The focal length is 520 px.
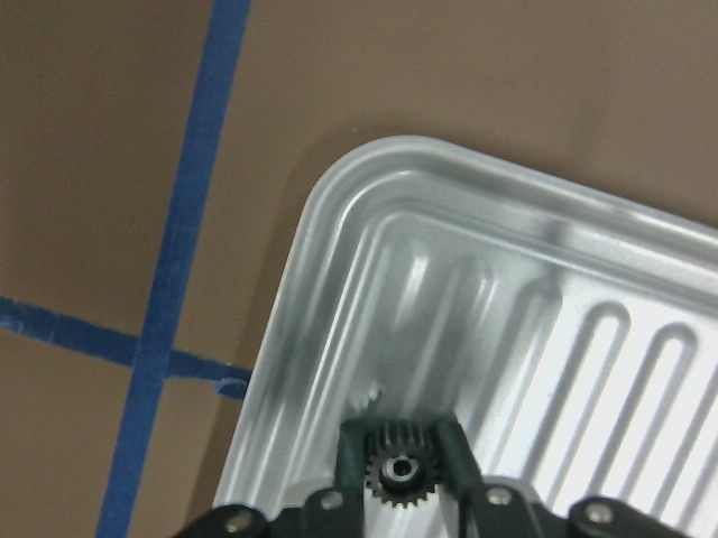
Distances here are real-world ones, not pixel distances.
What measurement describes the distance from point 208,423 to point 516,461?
0.307 ft

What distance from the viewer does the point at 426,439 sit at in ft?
0.479

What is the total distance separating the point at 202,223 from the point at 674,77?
136 mm

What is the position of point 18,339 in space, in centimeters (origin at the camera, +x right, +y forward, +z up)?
(-10.4, 15.7, -2.1)

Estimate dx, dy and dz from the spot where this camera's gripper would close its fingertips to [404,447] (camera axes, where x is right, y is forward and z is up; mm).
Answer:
(0, -18, 9)

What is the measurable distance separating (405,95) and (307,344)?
7.6 centimetres

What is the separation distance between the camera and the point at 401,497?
0.467 ft

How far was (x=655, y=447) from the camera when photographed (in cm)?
15.4

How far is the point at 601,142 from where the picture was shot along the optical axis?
0.143 meters

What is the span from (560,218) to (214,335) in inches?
4.12

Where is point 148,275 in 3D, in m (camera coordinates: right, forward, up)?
(-0.062, 0.153, -0.002)

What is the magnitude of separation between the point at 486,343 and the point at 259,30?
0.108 metres

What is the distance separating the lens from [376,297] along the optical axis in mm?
150

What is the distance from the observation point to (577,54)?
0.140 meters

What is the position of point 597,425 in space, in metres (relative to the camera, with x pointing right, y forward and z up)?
(0.069, 0.153, -0.046)

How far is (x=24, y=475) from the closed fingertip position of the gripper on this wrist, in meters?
0.118

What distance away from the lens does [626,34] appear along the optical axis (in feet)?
0.456

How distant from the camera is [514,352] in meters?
0.151

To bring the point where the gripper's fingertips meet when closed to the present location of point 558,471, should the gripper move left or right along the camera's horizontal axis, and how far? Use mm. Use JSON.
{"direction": "right", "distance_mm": 47}

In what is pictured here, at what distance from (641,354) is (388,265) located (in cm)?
7.7

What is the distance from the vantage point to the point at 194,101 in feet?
0.477
